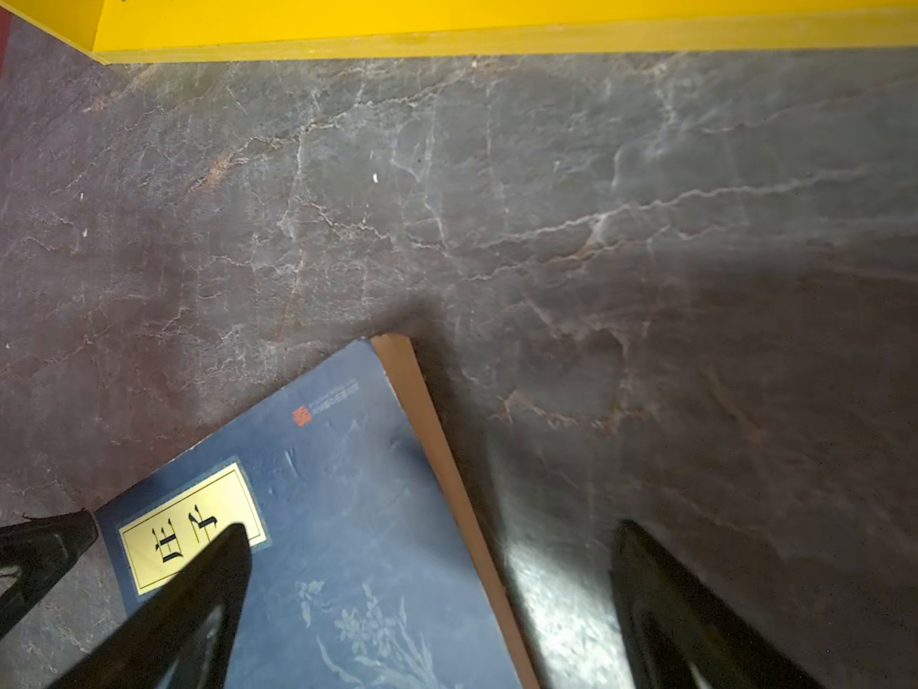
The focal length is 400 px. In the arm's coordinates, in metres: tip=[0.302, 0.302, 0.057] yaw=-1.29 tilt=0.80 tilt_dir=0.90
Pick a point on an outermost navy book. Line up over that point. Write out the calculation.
Outermost navy book: at (377, 603)
Where the gripper would land: (488, 503)
Offset right in the picture ~ -0.035 m
Offset up in the picture ~ -0.031 m
Picture right, in the arm's axes = (cos(yaw), sin(yaw)) = (cos(-1.29), sin(-1.29)) = (0.277, -0.961)
Picture up, in the arm's axes = (-sin(yaw), cos(yaw)) = (0.961, 0.277)
Move = offset right * picture right + offset up * picture up = -0.035 * (0.277, -0.961) + (-0.031) * (0.961, 0.277) = (-0.039, 0.025) m
Goal = tip + move = (0.302, 0.302) + (-0.039, 0.025) = (0.263, 0.327) m
Length of the move = sqrt((-0.039)**2 + 0.025**2) = 0.046 m
Lined up already (within 0.02 m)? 0.046 >= 0.02, so no
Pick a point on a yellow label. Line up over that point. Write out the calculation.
Yellow label: at (165, 537)
Where the gripper would land: (488, 503)
Offset right in the picture ~ -0.146 m
Offset up in the picture ~ -0.027 m
Picture right, in the arm's axes = (cos(yaw), sin(yaw)) = (cos(-1.29), sin(-1.29)) = (0.277, -0.961)
Picture up, in the arm's axes = (-sin(yaw), cos(yaw)) = (0.961, 0.277)
Move = offset right * picture right + offset up * picture up = -0.146 * (0.277, -0.961) + (-0.027) * (0.961, 0.277) = (-0.066, 0.133) m
Goal = tip + move = (0.302, 0.302) + (-0.066, 0.133) = (0.236, 0.435) m
Length of the move = sqrt((-0.066)**2 + 0.133**2) = 0.148 m
Lined up already (within 0.02 m)? 0.148 >= 0.02, so no
